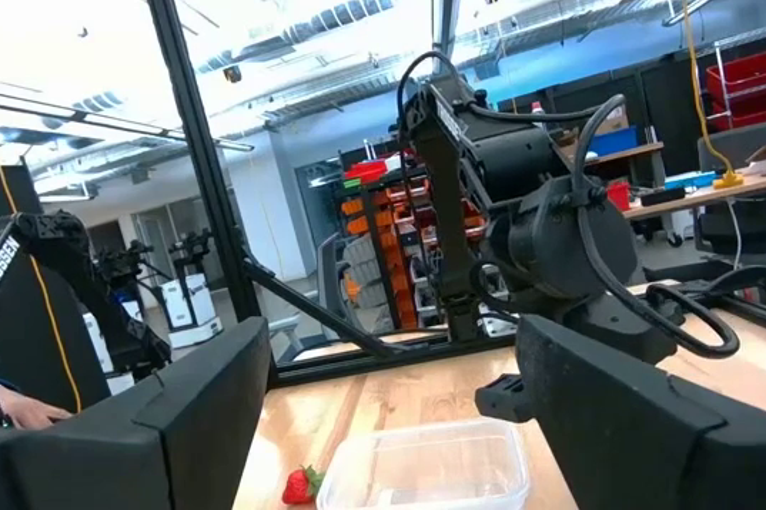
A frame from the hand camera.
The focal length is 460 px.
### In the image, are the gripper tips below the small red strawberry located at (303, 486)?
No.

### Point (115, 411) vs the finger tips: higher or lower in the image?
Point (115, 411) is lower in the image.

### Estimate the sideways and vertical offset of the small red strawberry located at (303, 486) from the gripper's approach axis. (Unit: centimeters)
Shift 5.5 centimeters left and 32.8 centimeters down.

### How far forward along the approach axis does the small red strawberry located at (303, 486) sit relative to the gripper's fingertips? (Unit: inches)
Around 10.2 inches forward.

